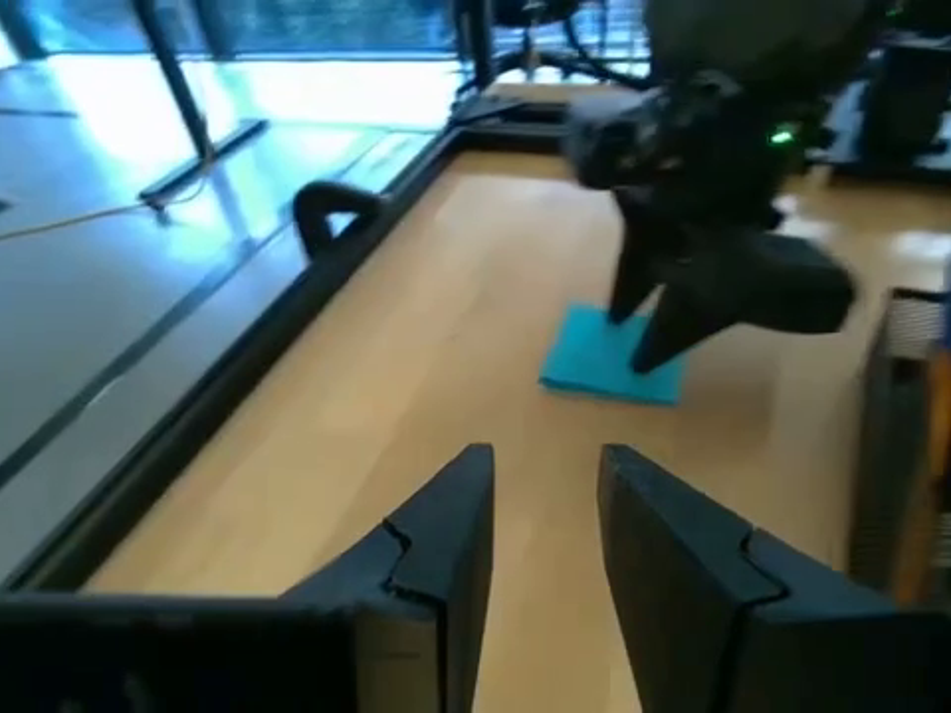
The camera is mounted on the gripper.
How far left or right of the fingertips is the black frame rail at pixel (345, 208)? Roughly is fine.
Left: 5 inches.

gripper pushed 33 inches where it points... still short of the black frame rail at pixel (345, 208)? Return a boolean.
False

